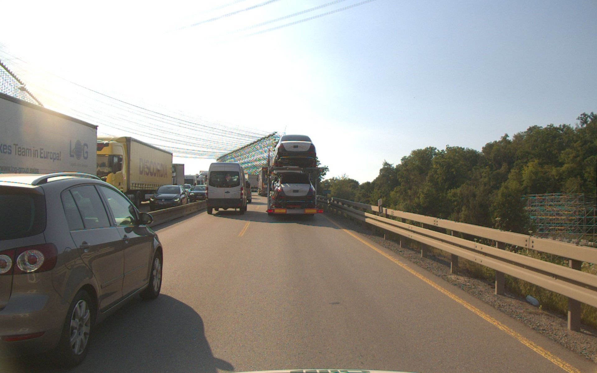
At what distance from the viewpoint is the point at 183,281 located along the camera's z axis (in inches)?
315

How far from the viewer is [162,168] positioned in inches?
1487

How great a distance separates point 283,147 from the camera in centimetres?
2194

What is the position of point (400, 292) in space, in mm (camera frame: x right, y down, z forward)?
(1457, 1552, 7535)

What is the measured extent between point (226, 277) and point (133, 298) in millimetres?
2945

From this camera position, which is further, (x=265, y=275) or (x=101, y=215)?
(x=265, y=275)

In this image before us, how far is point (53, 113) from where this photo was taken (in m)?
18.3

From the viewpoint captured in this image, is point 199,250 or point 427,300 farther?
point 199,250

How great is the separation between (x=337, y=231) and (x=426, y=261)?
695cm

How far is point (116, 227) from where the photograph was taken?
5.35 meters

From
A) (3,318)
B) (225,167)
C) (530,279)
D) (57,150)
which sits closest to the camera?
(3,318)

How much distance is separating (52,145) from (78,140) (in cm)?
238

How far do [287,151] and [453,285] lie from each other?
14.3m

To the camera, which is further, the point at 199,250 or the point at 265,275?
the point at 199,250

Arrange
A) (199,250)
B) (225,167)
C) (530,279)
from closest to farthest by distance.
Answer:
(530,279)
(199,250)
(225,167)

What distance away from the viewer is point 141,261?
603 cm

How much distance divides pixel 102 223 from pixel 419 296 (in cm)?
447

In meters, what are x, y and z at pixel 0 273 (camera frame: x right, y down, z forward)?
(-1.90, 0.54, 3.15)

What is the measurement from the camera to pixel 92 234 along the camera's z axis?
4.57 meters

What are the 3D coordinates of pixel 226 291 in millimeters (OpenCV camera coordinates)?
(-1124, 1506, 7369)

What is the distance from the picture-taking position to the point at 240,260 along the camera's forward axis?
10.4m

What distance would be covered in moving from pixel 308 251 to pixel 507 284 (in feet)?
15.7

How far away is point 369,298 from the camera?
7001 mm
